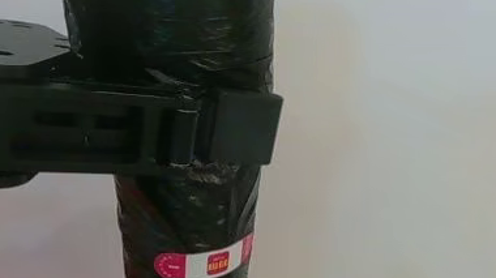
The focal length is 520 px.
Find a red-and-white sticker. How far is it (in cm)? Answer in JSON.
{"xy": [174, 266], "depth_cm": 14.9}
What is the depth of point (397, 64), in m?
0.260
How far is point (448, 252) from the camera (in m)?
0.283
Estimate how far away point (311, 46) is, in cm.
27.0
